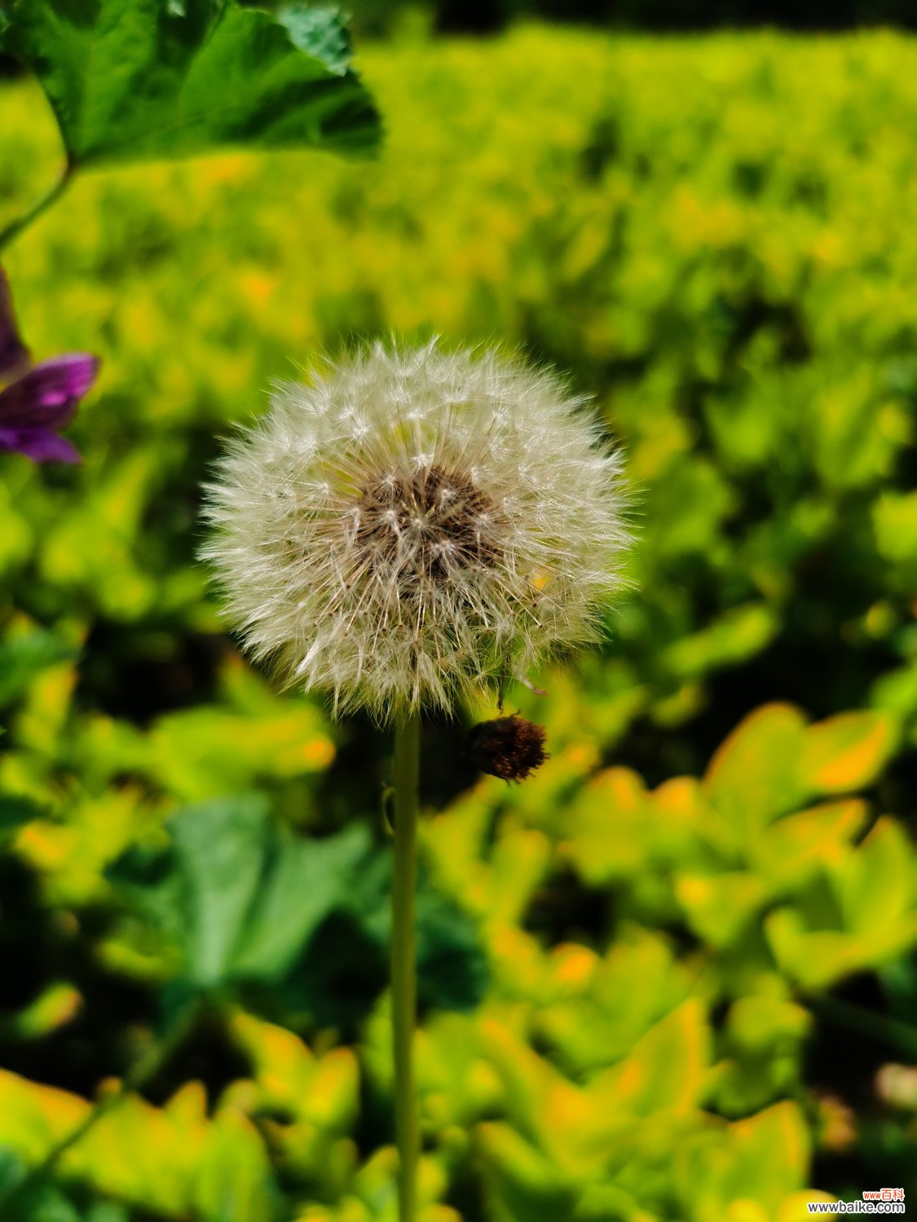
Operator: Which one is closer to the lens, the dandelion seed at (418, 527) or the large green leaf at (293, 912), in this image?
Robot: The dandelion seed
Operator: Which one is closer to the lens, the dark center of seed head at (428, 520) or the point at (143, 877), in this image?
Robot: The dark center of seed head at (428, 520)
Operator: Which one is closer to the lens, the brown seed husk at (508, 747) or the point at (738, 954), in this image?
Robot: The brown seed husk at (508, 747)
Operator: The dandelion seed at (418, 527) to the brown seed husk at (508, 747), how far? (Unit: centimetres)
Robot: 2.7 centimetres
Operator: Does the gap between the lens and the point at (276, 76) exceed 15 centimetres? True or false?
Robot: True
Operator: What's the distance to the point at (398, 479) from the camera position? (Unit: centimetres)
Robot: 18.2 centimetres
